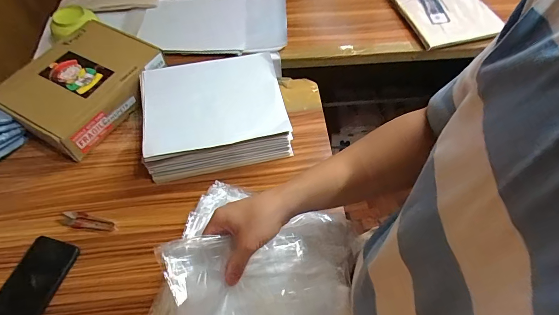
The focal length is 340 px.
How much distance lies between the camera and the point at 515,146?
8.70 inches

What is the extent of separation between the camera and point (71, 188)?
0.60 m

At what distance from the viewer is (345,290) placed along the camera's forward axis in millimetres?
466

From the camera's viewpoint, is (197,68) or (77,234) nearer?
(77,234)

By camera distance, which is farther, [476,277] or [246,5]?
[246,5]

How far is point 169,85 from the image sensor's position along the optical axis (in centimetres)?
64.5

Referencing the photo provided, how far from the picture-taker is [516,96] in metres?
0.23

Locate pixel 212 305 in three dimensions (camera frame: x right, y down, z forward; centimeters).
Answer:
(-8.4, 18.5, 42.1)

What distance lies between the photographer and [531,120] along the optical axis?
0.21 m

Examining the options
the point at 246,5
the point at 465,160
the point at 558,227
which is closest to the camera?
the point at 558,227

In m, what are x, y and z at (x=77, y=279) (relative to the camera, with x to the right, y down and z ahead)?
(-0.311, 0.188, 0.518)

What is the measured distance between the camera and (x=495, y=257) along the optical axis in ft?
0.72

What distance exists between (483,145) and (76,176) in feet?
2.09

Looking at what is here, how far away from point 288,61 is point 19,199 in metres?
0.60

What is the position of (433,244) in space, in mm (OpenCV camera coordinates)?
(137, 78, 300)

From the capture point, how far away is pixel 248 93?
0.65 m

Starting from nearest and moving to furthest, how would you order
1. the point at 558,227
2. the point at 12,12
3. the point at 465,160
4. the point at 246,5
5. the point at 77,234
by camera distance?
the point at 558,227
the point at 465,160
the point at 77,234
the point at 246,5
the point at 12,12

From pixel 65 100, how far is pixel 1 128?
11.9 cm

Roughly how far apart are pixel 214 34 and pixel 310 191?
699 millimetres

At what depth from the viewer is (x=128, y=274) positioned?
523 millimetres

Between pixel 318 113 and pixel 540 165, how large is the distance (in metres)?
0.51

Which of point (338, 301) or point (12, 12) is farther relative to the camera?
point (12, 12)

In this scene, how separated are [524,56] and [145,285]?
539 mm
